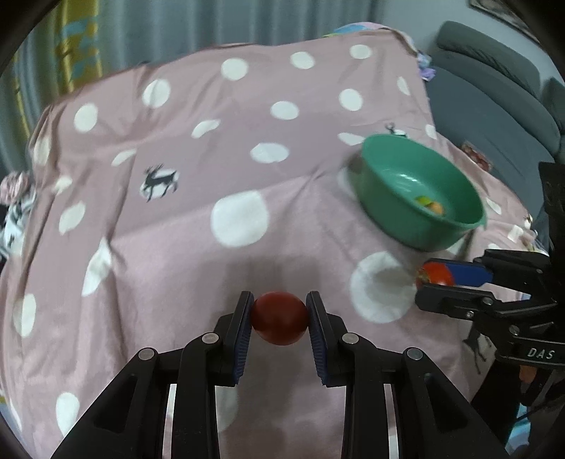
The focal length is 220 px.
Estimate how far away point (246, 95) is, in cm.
44.3
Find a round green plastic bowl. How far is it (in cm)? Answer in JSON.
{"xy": [401, 169], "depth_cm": 32.6}
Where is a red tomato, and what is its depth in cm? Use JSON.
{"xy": [279, 316], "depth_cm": 9.8}
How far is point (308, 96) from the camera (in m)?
0.478
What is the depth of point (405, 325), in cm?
16.5
